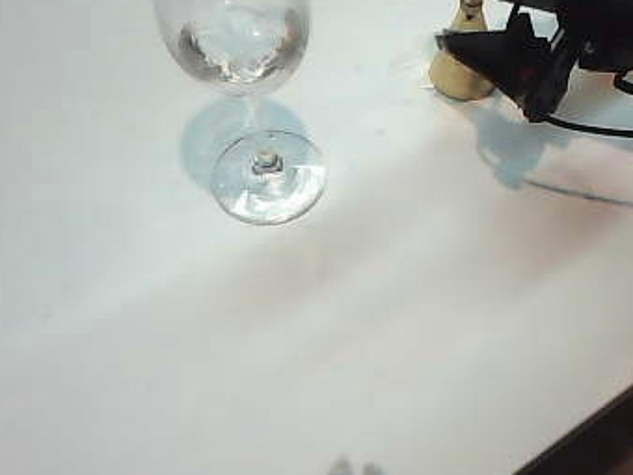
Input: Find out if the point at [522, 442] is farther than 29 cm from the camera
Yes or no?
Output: yes
